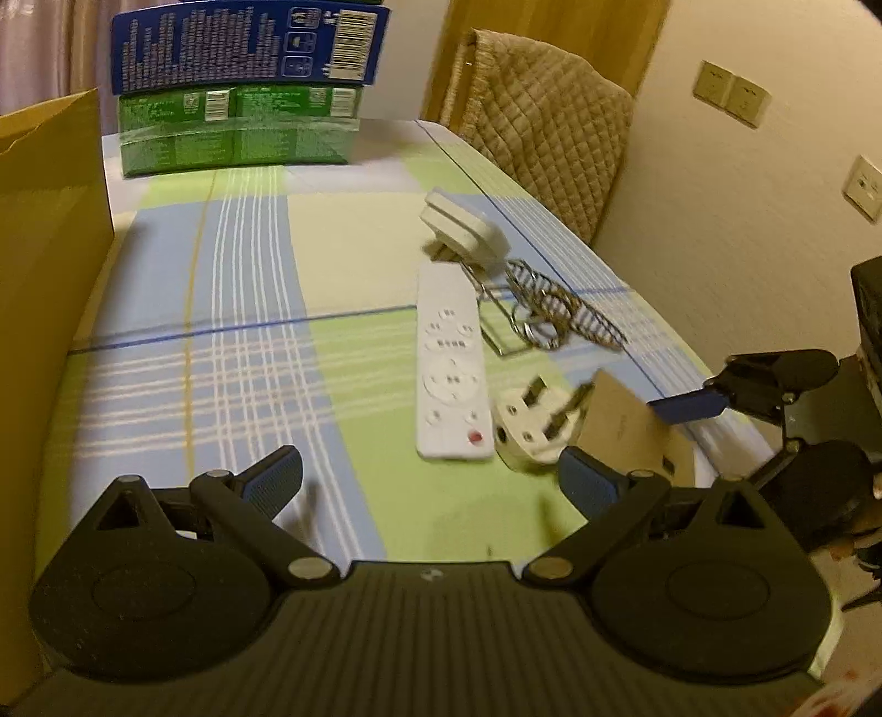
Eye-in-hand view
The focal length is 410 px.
Could the gripper sweep through the whole left half of the photo and hit the part of the cardboard box seen at (206, 41)?
yes
Does hugging the right side of the frame give less or more clearance from the cardboard box seen at (206, 41) than hugging the left side?
more
